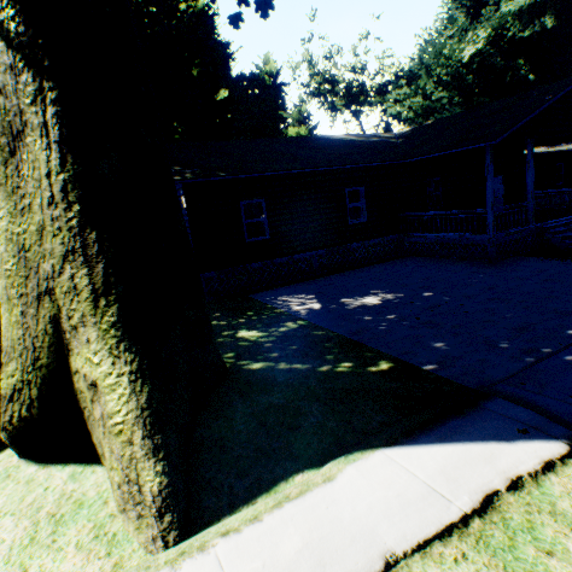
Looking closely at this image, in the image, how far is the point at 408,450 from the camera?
4.77 m

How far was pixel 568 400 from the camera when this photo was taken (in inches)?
211

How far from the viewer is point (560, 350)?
6.91 meters

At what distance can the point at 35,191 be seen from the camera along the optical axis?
528 cm

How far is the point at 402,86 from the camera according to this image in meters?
49.7

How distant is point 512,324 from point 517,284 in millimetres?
3630

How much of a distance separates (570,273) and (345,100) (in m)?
55.2

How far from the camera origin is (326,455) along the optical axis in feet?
16.6

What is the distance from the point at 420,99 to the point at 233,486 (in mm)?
50767

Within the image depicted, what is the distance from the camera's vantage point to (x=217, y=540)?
154 inches

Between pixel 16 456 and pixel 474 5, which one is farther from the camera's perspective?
pixel 474 5

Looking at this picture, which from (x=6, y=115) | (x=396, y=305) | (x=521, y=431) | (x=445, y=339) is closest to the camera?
(x=521, y=431)

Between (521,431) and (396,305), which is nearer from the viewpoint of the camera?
(521,431)

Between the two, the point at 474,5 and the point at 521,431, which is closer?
the point at 521,431

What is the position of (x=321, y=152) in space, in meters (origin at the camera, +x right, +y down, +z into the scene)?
(1.65, -6.07, 17.34)

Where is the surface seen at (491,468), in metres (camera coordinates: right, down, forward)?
(2.29, 2.02, 4.27)

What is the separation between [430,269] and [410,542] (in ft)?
41.4

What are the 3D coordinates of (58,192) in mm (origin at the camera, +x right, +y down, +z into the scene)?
(-2940, -1219, 5073)

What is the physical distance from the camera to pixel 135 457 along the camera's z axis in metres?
4.38

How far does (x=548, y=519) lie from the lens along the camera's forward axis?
140 inches

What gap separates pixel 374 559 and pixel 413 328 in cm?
616

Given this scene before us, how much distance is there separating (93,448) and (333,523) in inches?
148

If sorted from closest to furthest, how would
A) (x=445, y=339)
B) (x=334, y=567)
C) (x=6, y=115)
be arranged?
(x=334, y=567), (x=6, y=115), (x=445, y=339)
